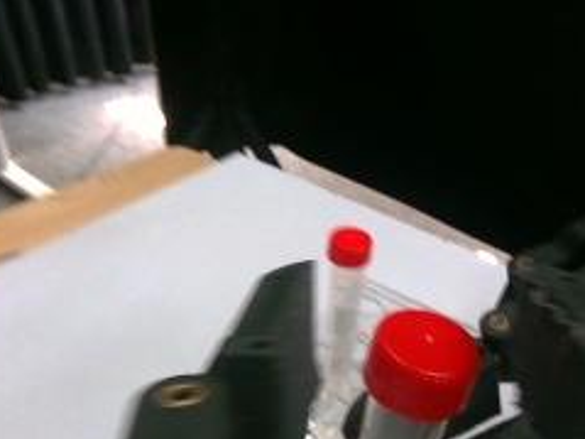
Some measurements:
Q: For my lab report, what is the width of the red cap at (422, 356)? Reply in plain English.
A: Roughly 1.9 cm.
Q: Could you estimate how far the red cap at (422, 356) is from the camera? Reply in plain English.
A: Depth: 9.7 cm.
